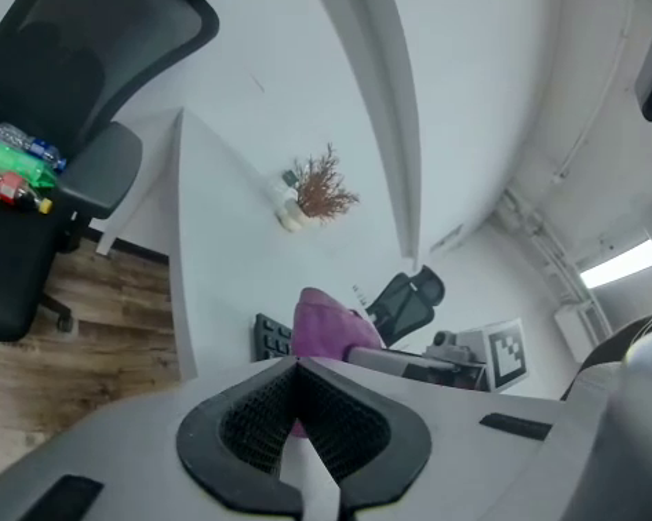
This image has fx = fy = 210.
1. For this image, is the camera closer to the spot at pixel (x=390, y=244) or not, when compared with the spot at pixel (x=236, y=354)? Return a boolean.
False
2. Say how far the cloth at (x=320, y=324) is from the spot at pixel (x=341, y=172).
102.1 cm
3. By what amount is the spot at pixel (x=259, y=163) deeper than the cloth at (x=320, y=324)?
59.6 cm
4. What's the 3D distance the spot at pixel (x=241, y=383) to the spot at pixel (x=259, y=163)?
88.9 cm
